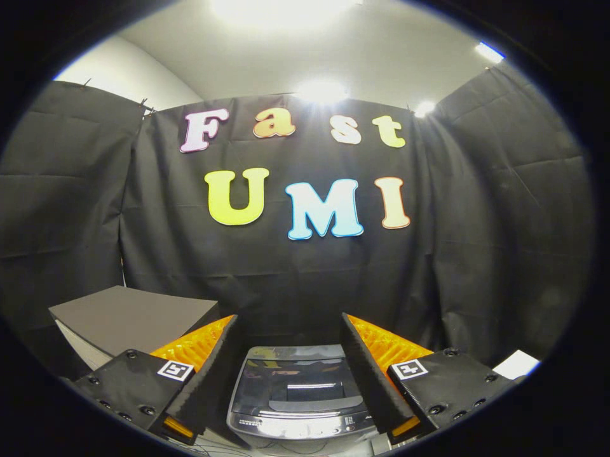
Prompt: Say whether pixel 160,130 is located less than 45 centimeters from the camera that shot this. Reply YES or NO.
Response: NO

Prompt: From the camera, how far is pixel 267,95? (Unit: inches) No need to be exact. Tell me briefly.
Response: Seen from the camera, pixel 267,95 lies at a depth of 42 inches.

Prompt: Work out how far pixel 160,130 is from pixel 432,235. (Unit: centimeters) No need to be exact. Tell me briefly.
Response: The real-world distance between pixel 160,130 and pixel 432,235 is approximately 170 centimeters.

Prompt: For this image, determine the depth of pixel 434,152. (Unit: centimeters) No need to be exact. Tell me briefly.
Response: The camera sees pixel 434,152 at a depth of 100 centimeters.

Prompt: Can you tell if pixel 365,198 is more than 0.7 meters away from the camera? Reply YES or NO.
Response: YES

